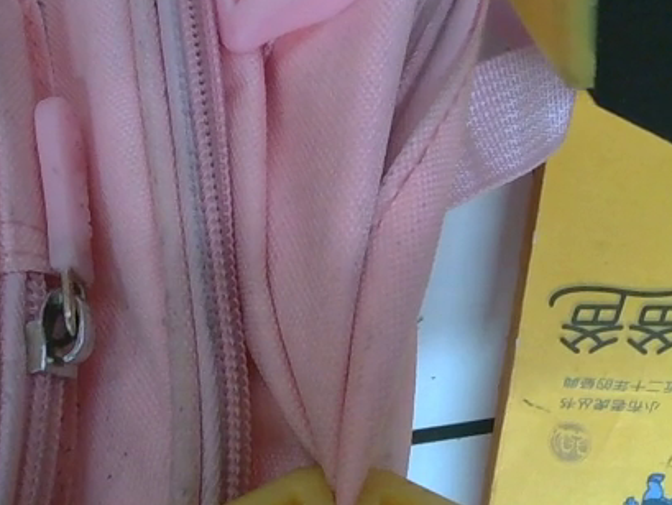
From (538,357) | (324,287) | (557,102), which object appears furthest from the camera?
(538,357)

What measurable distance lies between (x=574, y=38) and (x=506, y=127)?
0.77 inches

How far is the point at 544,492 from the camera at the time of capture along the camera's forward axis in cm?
15.7

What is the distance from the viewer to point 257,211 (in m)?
0.09

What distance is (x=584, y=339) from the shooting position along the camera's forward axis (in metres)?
0.16

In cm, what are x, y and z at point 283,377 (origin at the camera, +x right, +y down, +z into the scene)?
(-0.7, 1.7, 8.9)

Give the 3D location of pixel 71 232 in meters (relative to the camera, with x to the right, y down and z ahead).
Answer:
(-0.039, -0.003, 0.094)

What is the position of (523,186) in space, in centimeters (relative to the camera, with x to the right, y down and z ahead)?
(5.2, -1.8, 18.0)

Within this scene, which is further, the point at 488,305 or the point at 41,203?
the point at 488,305

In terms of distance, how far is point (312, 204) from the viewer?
0.09 meters

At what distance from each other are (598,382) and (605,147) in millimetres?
59

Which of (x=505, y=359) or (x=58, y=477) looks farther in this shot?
(x=505, y=359)

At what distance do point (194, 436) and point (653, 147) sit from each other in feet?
0.45

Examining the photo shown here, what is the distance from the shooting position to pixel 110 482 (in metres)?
0.10

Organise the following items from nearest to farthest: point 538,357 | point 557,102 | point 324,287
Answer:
point 324,287 < point 557,102 < point 538,357

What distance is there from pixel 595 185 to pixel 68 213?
0.13 meters

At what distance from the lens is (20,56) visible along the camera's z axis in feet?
0.34

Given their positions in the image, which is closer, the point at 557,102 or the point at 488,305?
the point at 557,102

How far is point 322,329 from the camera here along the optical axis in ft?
0.28

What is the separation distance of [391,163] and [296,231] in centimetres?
1.6

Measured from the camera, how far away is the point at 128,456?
9.6 centimetres

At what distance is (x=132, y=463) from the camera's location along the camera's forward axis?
9.5 cm

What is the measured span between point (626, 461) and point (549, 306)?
42mm
